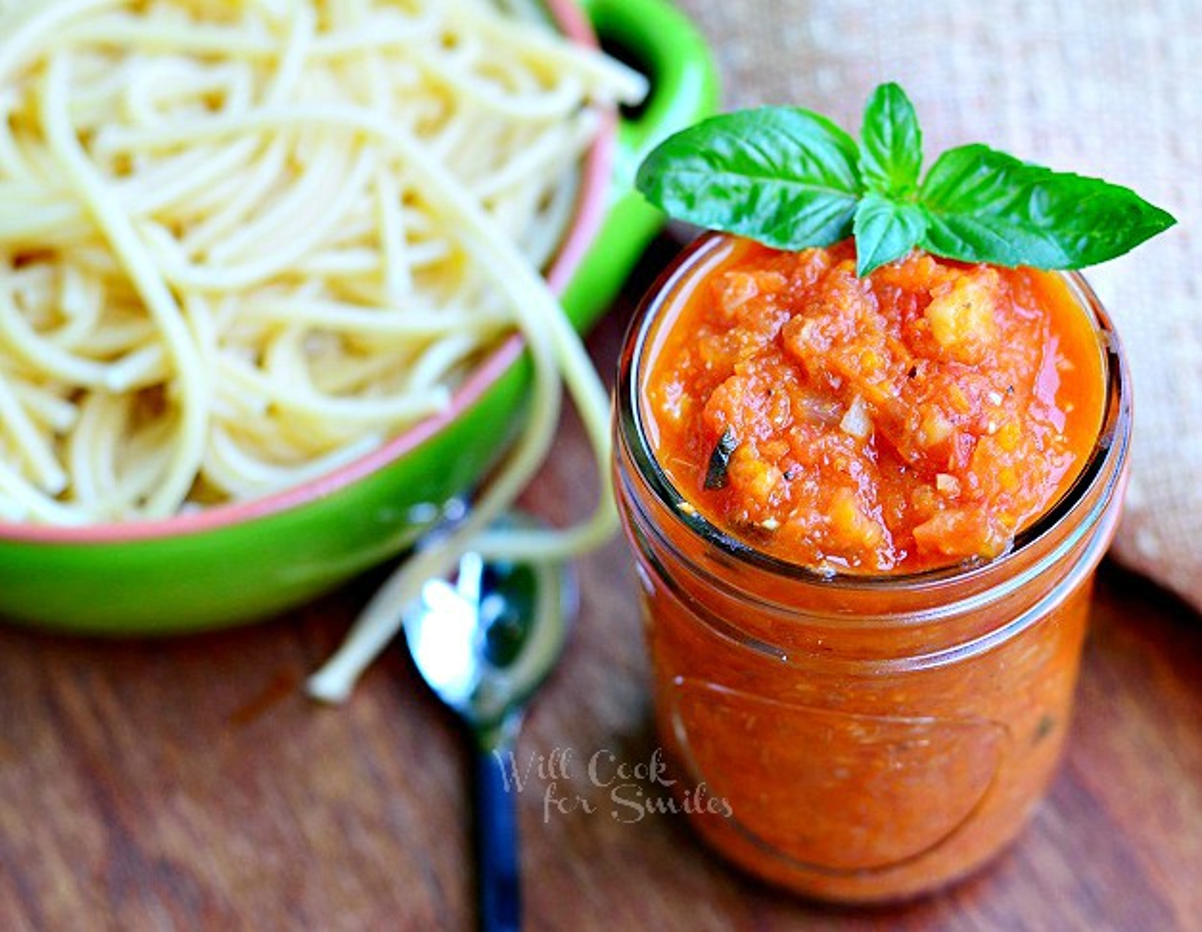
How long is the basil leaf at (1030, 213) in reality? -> Around 4.0 centimetres long.
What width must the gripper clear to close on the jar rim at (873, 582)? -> Roughly 7.8 centimetres.
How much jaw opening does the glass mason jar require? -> Around 8.3 centimetres across.
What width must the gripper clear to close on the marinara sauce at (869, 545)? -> Best guess: 7.3 centimetres.
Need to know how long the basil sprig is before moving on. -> 8.4 centimetres or so.
